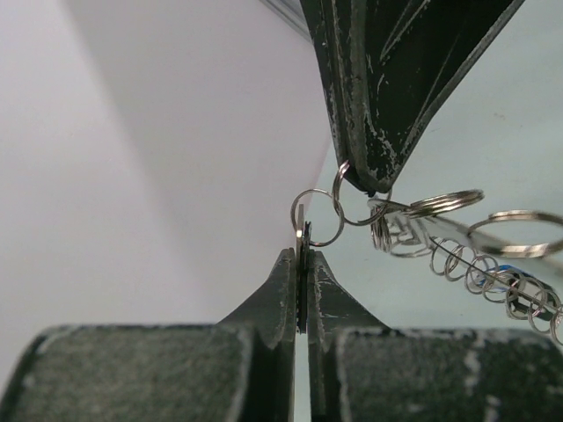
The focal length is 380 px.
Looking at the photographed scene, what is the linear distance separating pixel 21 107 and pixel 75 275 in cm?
27.2

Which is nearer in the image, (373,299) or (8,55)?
(373,299)

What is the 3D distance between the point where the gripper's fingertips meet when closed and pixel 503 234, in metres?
0.37

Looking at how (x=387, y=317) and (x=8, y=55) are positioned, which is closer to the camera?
(x=387, y=317)

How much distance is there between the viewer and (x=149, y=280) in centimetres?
66.8

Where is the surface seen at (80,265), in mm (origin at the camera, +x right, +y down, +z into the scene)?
(-317, 86, 620)

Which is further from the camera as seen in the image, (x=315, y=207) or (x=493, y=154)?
(x=315, y=207)

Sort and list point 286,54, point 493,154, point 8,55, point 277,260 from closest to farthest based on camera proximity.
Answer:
1. point 493,154
2. point 8,55
3. point 277,260
4. point 286,54

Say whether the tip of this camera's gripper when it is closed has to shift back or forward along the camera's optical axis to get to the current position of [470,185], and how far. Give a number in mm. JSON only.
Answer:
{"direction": "forward", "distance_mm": 344}

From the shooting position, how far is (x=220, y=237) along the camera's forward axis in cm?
73.8

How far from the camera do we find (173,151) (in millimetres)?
712

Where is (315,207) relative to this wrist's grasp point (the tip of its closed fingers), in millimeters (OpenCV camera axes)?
(65, -28, 661)

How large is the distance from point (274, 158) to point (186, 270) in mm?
294

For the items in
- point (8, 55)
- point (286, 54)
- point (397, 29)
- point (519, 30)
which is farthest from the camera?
point (286, 54)

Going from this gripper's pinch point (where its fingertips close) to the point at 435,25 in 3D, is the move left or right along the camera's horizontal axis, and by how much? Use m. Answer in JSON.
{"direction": "right", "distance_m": 0.036}

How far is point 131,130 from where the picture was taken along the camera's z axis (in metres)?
0.68

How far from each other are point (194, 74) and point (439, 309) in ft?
2.00

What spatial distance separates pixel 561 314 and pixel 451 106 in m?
0.38

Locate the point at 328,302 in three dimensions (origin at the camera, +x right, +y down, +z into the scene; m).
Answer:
(0.012, 0.022, 0.091)

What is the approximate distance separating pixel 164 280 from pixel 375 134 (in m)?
0.64

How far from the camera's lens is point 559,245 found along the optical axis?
0.35 meters

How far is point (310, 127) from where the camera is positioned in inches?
34.43

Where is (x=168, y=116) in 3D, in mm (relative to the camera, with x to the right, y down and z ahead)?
(-207, -175, 715)

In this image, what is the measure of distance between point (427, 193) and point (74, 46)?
62.4 centimetres

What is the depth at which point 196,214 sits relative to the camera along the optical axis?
72.0 centimetres

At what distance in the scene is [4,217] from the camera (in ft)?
1.91

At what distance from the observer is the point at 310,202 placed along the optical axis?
2.737ft
